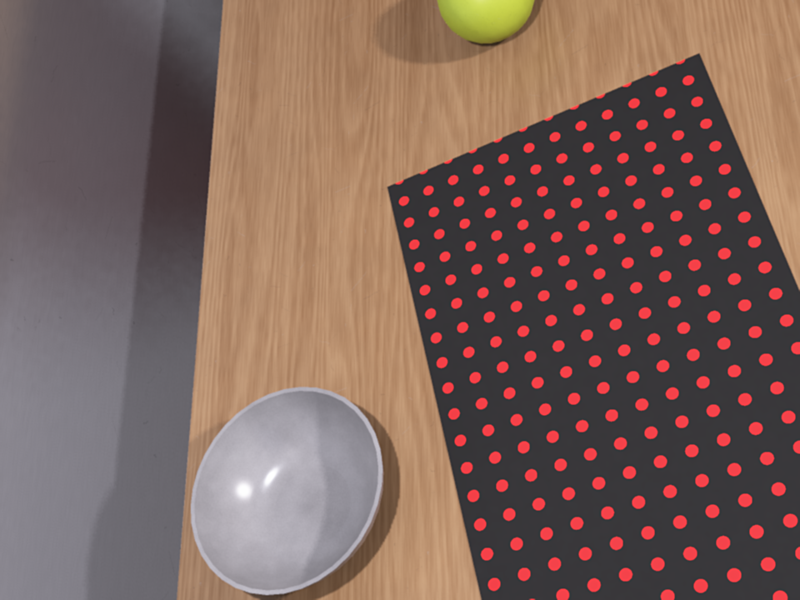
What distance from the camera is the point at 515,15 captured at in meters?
1.01

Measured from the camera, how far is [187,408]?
4.146 feet

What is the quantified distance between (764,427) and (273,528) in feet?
1.14

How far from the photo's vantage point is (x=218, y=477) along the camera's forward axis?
3.068 ft

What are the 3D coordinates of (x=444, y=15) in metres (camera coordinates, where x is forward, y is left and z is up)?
(1.023, -0.035, 0.224)

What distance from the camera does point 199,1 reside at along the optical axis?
1.46 m

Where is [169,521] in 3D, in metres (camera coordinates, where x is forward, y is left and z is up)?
(1.195, 0.212, -0.203)

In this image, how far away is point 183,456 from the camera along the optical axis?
1240 millimetres

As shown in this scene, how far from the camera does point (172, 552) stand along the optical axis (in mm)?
1189

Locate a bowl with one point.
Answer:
[287, 491]

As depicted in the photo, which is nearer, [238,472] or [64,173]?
[238,472]

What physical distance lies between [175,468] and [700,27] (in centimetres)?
61.8

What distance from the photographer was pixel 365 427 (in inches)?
35.16

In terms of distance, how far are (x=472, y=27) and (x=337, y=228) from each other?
0.623ft

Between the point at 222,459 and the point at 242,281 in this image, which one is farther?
the point at 242,281

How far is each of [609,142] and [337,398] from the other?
0.911ft

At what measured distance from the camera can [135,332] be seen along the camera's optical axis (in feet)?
3.95
